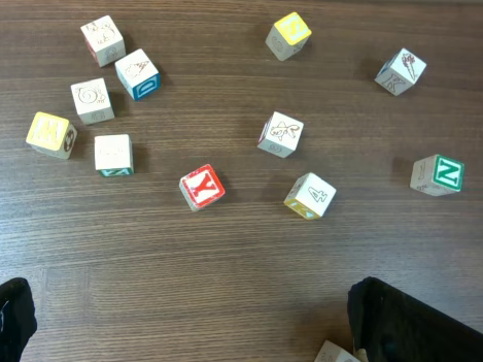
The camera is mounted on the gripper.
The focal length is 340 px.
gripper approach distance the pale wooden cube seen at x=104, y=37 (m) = 0.269
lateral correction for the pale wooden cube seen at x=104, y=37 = left
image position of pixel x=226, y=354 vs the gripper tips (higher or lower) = lower
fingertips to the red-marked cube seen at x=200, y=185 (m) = 0.198
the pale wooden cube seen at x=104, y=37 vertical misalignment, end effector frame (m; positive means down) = -0.052
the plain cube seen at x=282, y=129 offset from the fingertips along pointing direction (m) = 0.228
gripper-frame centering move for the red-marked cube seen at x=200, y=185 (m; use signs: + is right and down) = (0.003, 0.062)
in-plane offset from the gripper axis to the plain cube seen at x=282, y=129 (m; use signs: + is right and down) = (0.079, 0.025)
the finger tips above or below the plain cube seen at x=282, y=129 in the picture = below
